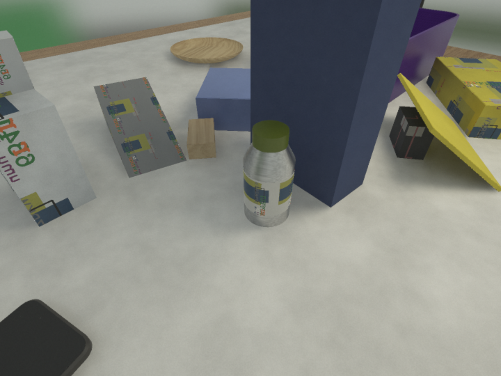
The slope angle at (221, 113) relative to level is 90 deg.
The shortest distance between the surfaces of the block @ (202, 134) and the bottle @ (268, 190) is 3.4 inches.
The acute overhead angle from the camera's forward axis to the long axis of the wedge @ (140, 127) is 30 deg.
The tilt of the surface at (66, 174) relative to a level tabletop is 90 deg.
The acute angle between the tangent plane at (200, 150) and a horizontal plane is 90 deg.
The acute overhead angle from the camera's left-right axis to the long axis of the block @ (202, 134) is 83 deg.
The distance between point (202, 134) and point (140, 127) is 3.1 inches.
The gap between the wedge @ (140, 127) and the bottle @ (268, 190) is 4.1 inches.
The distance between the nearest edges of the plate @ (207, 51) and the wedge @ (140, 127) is 8.4 inches.
